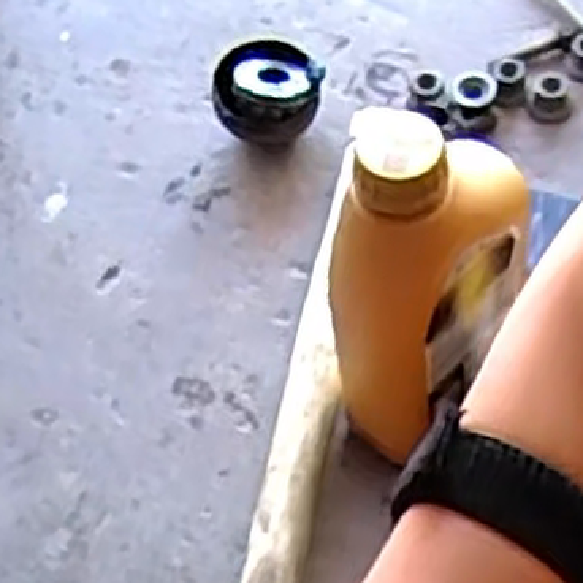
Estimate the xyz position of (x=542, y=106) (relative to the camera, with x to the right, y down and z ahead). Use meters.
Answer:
(0.167, -0.123, 0.806)

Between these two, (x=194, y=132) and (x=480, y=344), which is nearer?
(x=480, y=344)

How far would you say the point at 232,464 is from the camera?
2.302 ft

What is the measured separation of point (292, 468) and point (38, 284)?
0.228 metres

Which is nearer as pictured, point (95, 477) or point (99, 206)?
point (95, 477)

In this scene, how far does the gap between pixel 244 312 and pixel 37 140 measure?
209 millimetres

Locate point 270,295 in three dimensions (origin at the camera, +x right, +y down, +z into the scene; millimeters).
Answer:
(-13, 2, 762)

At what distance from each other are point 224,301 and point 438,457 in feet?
1.499

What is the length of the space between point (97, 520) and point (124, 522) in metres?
0.016

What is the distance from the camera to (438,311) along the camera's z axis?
1.911 feet

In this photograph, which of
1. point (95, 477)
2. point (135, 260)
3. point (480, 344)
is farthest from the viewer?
point (135, 260)

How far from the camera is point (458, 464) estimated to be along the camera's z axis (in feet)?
1.019

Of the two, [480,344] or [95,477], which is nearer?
[480,344]

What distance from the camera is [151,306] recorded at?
76.8 centimetres

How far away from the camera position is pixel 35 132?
85.7cm

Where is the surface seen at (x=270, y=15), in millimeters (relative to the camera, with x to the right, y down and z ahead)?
(-15, -201, 890)

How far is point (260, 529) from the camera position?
64.2 cm

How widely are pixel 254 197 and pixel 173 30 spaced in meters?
0.167

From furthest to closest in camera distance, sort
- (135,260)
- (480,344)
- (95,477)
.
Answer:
(135,260) > (95,477) > (480,344)

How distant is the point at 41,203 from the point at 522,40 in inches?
13.59

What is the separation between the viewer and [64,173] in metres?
0.831

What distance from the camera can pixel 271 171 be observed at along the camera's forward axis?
802mm

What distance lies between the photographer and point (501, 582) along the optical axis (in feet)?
0.982
